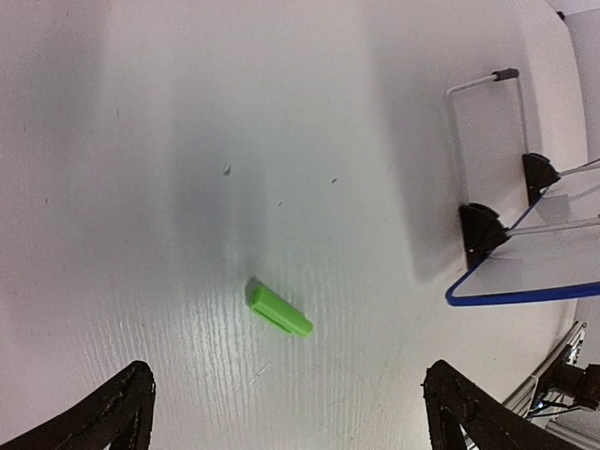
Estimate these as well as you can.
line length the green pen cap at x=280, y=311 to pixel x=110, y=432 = 0.119 m.
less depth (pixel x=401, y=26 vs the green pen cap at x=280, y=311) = The green pen cap at x=280, y=311.
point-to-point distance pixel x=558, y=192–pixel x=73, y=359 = 0.449 m.
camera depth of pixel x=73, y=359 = 0.129 m.
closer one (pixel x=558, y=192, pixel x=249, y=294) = Pixel x=249, y=294.
